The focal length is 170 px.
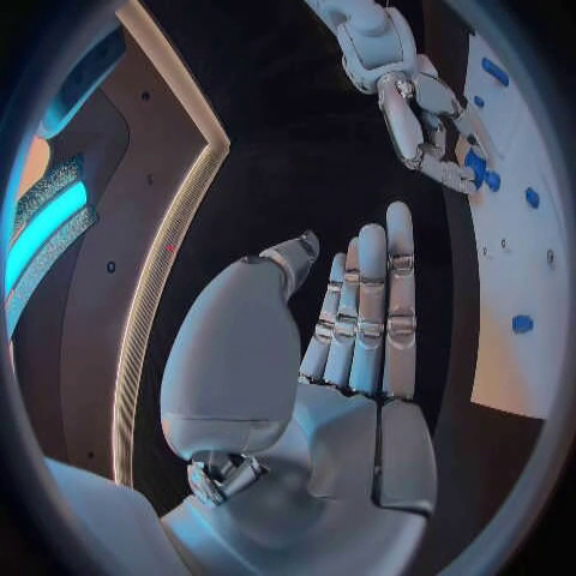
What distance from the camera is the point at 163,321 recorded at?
0.80 metres

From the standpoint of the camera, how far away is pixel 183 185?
102.2 centimetres

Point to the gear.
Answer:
(478, 165)

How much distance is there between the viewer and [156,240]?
0.86 meters

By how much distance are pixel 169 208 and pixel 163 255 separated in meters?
0.30

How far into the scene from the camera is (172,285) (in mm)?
888

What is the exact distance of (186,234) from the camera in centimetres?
103.7

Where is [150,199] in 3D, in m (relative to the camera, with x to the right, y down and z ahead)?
(-0.966, -0.490, 0.812)

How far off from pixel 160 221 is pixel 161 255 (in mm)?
205

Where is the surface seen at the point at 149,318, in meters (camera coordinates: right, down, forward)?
(-0.902, 0.152, 0.802)

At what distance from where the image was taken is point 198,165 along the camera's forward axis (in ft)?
3.64

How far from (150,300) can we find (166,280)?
0.16 m

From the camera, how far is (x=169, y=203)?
95.0cm

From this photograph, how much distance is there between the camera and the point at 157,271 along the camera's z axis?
2.845ft
